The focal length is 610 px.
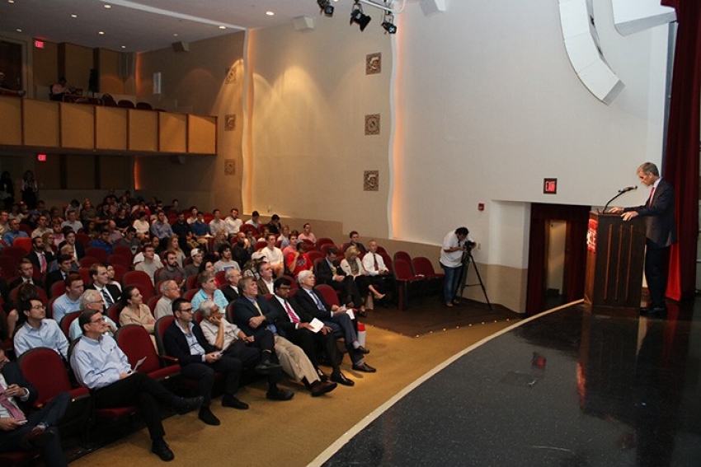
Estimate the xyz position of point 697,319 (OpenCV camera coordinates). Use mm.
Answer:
(2874, 718, 5035)

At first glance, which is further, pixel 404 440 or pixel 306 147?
pixel 306 147

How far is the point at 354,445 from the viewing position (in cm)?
288

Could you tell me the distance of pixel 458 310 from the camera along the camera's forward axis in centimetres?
869

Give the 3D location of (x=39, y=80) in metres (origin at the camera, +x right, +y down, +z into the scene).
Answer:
(-7.70, -3.80, 15.03)

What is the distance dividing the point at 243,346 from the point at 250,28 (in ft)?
30.6

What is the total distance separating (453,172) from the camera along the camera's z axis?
9375 mm

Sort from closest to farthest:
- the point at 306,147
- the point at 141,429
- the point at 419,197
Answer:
the point at 141,429, the point at 419,197, the point at 306,147

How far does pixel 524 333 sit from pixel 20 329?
3.73 meters

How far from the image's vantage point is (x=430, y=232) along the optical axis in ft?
32.2

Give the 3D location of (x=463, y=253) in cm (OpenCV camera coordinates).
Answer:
(165, 29, 885)

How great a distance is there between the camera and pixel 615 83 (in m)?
7.07

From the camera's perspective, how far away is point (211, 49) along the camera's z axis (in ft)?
45.3

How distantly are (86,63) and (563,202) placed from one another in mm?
12973

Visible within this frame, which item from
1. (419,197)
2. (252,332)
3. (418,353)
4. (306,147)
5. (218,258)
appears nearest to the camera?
(252,332)

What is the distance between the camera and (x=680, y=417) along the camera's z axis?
314 cm

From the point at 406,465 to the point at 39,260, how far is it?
5.79 m

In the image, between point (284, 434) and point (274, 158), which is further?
point (274, 158)

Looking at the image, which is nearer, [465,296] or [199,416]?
[199,416]

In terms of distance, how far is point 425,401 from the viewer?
11.1 feet

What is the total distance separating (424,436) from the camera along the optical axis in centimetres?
296

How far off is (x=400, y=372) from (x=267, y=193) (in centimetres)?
732

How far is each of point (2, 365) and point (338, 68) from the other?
8425 millimetres
